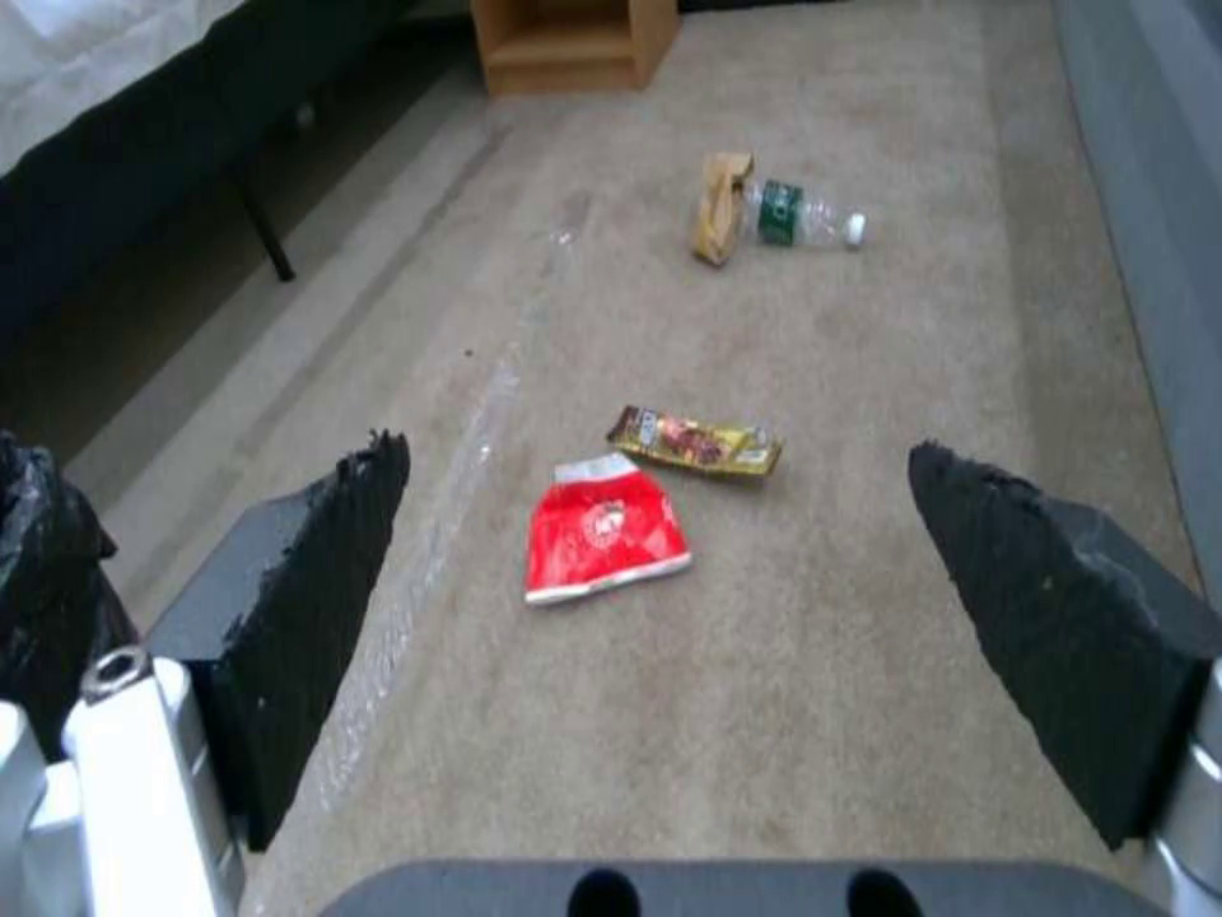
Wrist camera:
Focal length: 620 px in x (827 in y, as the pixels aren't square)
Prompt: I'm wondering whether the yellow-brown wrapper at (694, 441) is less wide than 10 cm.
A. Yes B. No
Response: A

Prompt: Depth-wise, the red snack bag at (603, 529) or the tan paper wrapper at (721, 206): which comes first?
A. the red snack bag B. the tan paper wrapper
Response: A

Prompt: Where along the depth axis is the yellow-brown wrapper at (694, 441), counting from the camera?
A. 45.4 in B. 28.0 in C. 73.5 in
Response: B

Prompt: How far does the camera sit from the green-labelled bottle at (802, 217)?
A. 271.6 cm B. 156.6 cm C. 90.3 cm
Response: C

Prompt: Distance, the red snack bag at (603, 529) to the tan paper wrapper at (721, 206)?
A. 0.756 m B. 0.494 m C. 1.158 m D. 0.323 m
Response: B

